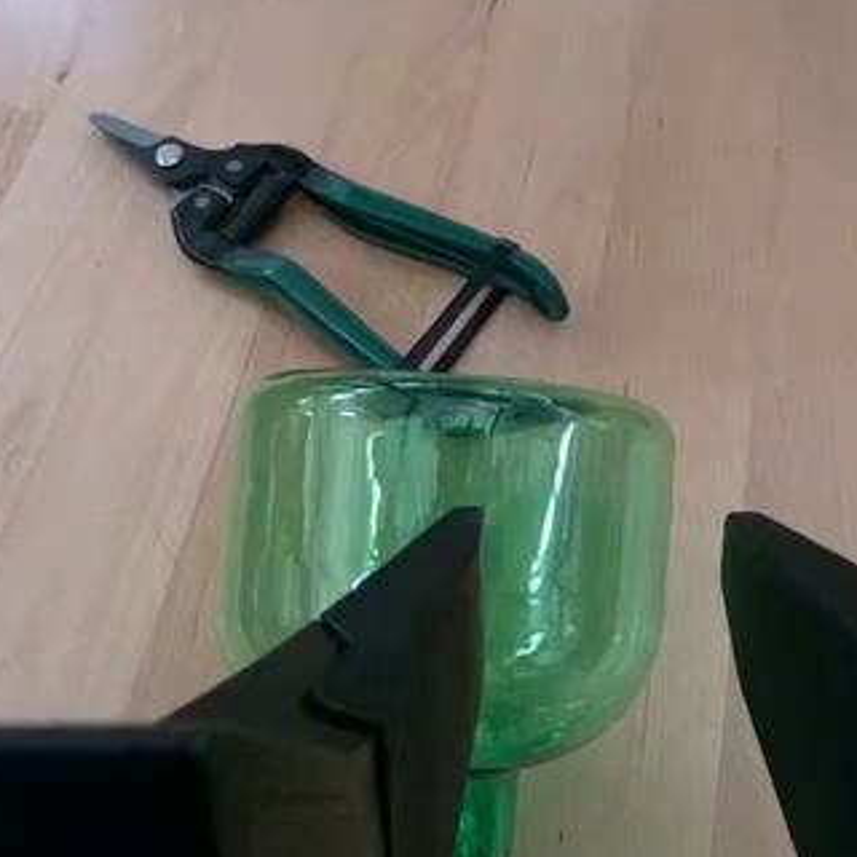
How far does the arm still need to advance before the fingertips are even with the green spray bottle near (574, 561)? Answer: Estimated 0.8in.
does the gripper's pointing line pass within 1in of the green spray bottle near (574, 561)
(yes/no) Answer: Yes
